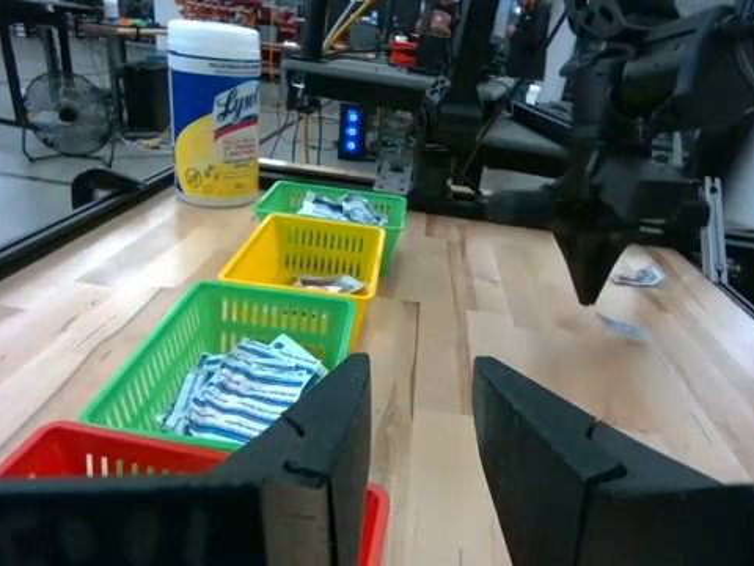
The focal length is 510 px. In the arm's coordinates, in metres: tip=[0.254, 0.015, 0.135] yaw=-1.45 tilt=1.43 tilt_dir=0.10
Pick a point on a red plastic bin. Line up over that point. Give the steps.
Red plastic bin: pixel (69, 448)
Where the gripper would land: below the image
Error right in the image ≈ -0.138 m
Error up in the image ≈ 0.080 m
Image right, in the arm's axes = (cos(yaw), sin(yaw)) = (cos(-1.45), sin(-1.45)) = (0.121, -0.993)
Image up, in the arm's axes = (-sin(yaw), cos(yaw)) = (0.993, 0.121)
Move = error right × image right + error up × image up = -0.138 × (0.121, -0.993) + 0.080 × (0.993, 0.121) = (0.063, 0.147) m
Goal = tip + move = (0.254, 0.015) + (0.063, 0.147) = (0.317, 0.162) m
Length of the move = √(0.063² + 0.147²) = 0.160 m
Already lined up (within 0.02 m)? 0.160 ≥ 0.02, so no
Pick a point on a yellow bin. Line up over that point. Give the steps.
Yellow bin: pixel (297, 246)
Where the gripper would land: below the image
Error right in the image ≈ -0.078 m
Error up in the image ≈ 0.384 m
Image right, in the arm's axes = (cos(yaw), sin(yaw)) = (cos(-1.45), sin(-1.45)) = (0.121, -0.993)
Image up, in the arm's axes = (-sin(yaw), cos(yaw)) = (0.993, 0.121)
Move = error right × image right + error up × image up = -0.078 × (0.121, -0.993) + 0.384 × (0.993, 0.121) = (0.372, 0.124) m
Goal = tip + move = (0.254, 0.015) + (0.372, 0.124) = (0.626, 0.139) m
Length of the move = √(0.372² + 0.124²) = 0.392 m
Already lined up (within 0.02 m)? 0.392 ≥ 0.02, so no
